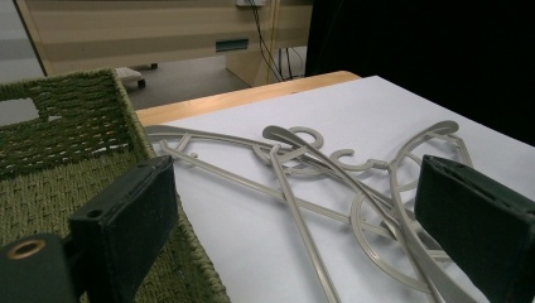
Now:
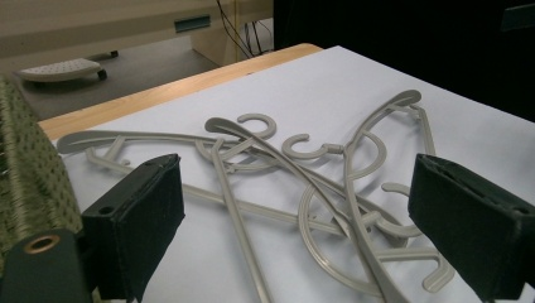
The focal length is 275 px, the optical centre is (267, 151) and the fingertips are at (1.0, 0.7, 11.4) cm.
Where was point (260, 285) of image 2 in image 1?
[320, 271]
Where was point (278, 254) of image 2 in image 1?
[329, 248]
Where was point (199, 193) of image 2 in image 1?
[263, 189]
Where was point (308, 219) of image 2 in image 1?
[360, 220]
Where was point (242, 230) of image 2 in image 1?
[302, 223]
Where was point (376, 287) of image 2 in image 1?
[425, 285]
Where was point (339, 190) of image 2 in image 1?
[385, 201]
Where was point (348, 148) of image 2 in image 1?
[393, 165]
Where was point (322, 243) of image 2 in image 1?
[371, 243]
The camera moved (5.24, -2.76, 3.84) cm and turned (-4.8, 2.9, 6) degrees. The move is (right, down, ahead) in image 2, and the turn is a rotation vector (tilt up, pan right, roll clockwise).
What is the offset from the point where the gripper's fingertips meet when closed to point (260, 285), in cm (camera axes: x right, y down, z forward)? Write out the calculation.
Same point in image 1: (320, 271)
Lens distortion: small
With the camera's turn undone = (320, 271) rotated by (4.8, -2.9, -6) degrees = (315, 238)
Disparity in x = 315 - 260 = 55 px
Pixels from centre = 315 - 267 = 48 px
Depth = (focal length * move right - pixels from centre * move ahead) / disparity = (275 * 5.24 - 48 * 3.84) / 55 = (1441 - 184.32) / 55 = 1256.68 / 55 = 22.8 cm
Right of the camera = (x - centre x) * depth / focal length = (260 - 267) * 22.8 / 275 = -0.6 cm
Down from the camera = (y - centre y) * depth / focal length = (285 - 151) * 22.8 / 275 = 11.1 cm
From the fingertips = (right, down, depth) - fingertips = (-0.6, 11.1, 22.8) - (1.0, 0.7, 11.4) = (-1.6, 10.4, 11.4) cm
Between the fingers? no
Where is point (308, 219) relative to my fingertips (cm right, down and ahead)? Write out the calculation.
Same point in image 1: (360, 220)
Lens distortion: small
With the camera's turn undone = (360, 220) rotated by (4.8, -2.9, -6) degrees = (349, 186)
Disparity in x = 349 - 308 = 41 px
Pixels from centre = 349 - 267 = 82 px
Depth = (focal length * move right - pixels from centre * move ahead) / disparity = (275 * 5.24 - 82 * 3.84) / 41 = (1441 - 314.88) / 41 = 1126.12 / 41 = 27.5 cm
Right of the camera = (x - centre x) * depth / focal length = (308 - 267) * 27.5 / 275 = 4.1 cm
Down from the camera = (y - centre y) * depth / focal length = (219 - 151) * 27.5 / 275 = 6.8 cm
From the fingertips = (right, down, depth) - fingertips = (4.1, 6.8, 27.5) - (1.0, 0.7, 11.4) = (3.1, 6.1, 16.1) cm
Between the fingers? no
